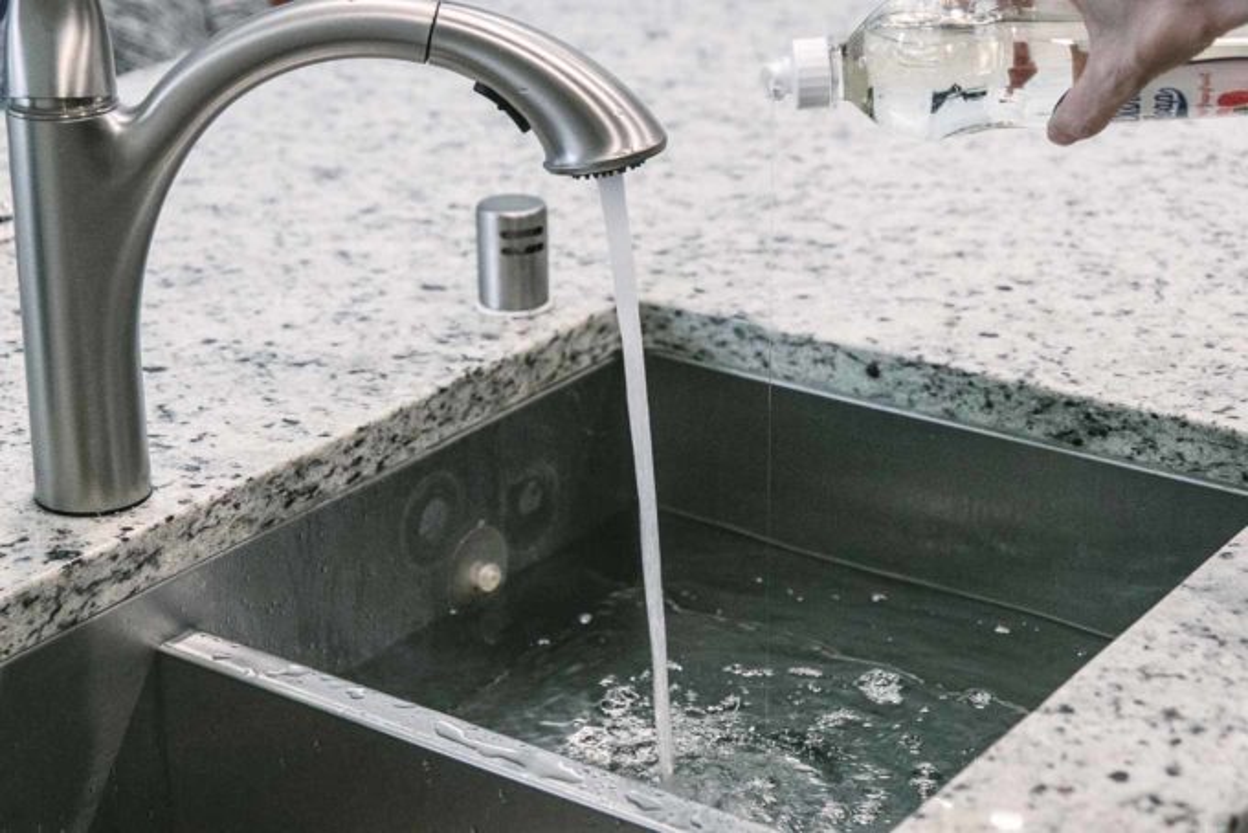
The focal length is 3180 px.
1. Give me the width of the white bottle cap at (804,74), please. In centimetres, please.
3.4
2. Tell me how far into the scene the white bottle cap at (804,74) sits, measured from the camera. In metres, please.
1.596
